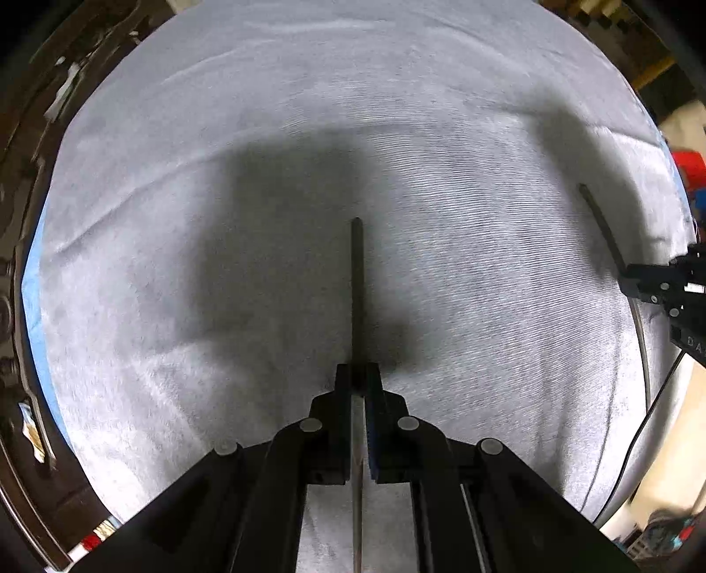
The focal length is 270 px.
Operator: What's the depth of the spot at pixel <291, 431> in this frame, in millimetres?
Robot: 71 millimetres
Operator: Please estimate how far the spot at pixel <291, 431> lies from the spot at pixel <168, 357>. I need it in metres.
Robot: 0.097 metres
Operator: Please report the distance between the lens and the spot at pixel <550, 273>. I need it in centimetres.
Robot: 12.0 centimetres
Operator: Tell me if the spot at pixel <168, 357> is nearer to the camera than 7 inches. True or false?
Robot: true
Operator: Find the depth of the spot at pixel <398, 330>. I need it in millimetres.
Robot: 121 millimetres
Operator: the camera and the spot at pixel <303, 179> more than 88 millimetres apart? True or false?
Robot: true
